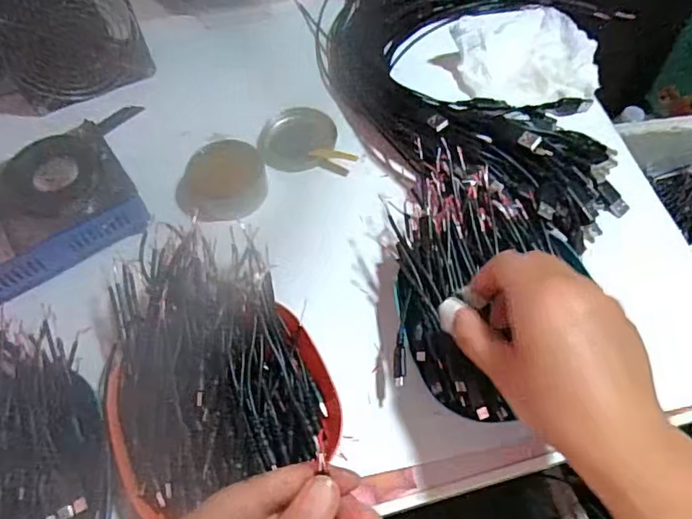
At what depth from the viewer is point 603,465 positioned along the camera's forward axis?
0.831ft

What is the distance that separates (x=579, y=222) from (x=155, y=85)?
0.408 meters

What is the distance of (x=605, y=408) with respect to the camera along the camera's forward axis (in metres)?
0.259

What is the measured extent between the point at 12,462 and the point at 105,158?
0.754 feet

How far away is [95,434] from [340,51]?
408 mm

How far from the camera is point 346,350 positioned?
408 millimetres

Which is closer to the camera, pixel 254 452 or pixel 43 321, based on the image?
pixel 254 452

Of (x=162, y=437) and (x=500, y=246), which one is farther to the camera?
(x=500, y=246)

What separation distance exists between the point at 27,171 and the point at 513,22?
0.457 meters

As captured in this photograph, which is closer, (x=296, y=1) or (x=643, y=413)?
(x=643, y=413)

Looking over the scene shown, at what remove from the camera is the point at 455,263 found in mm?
390

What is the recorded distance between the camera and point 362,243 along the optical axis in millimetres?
455

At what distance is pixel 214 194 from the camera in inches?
18.39

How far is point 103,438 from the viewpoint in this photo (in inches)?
14.13

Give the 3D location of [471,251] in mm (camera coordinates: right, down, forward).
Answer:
(87, -6, 396)

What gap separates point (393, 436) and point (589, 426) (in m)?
0.149

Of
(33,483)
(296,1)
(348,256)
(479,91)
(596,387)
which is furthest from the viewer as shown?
(296,1)

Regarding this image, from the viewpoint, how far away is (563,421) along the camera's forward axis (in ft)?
0.862

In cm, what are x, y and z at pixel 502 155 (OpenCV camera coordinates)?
(12.4, -8.2, 44.7)

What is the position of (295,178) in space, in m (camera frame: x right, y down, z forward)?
(-0.043, -0.069, 0.485)

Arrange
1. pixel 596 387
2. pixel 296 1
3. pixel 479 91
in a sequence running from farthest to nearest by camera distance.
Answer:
pixel 296 1, pixel 479 91, pixel 596 387

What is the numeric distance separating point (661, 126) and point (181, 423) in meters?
0.714

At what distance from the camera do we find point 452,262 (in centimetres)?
39.0
